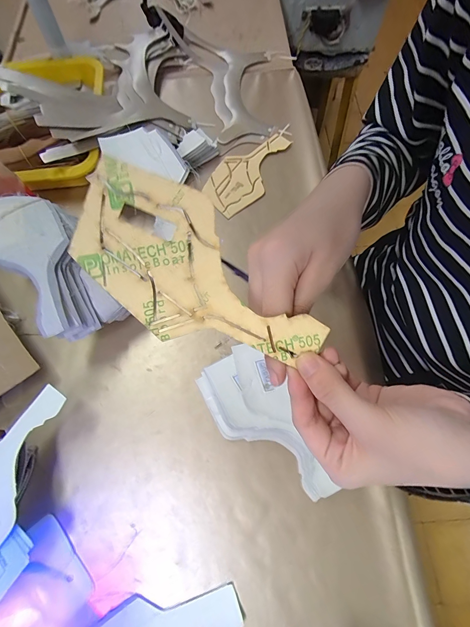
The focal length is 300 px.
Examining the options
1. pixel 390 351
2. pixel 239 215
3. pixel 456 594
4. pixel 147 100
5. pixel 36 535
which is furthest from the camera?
pixel 456 594

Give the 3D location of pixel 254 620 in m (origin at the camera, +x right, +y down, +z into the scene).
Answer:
(0.018, 0.282, 0.264)

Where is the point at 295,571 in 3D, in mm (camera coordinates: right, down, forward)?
(59, 250, 281)

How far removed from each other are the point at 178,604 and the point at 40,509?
0.537 ft

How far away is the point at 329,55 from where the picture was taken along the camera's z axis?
83.1 cm

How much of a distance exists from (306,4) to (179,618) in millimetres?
1166

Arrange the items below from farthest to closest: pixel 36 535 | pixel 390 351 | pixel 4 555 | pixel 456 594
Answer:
1. pixel 456 594
2. pixel 390 351
3. pixel 36 535
4. pixel 4 555

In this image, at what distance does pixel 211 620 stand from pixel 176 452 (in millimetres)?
147

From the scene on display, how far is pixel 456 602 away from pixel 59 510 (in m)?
1.11

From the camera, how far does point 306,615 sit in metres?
0.27

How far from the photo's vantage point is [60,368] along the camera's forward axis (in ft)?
1.17

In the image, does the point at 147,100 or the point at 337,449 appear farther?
the point at 147,100

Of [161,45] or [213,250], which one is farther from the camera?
[161,45]

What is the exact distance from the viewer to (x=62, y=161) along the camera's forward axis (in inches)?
16.51

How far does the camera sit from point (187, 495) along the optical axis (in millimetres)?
304

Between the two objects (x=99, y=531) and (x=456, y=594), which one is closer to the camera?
(x=99, y=531)

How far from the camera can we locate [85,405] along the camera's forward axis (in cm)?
34.0

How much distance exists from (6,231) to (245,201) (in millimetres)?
291

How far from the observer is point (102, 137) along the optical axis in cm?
42.6

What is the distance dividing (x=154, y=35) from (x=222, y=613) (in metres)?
0.81

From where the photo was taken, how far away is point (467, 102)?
221mm

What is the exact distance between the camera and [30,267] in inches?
12.03

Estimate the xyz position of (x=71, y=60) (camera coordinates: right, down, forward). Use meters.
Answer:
(-0.269, -0.416, 0.516)
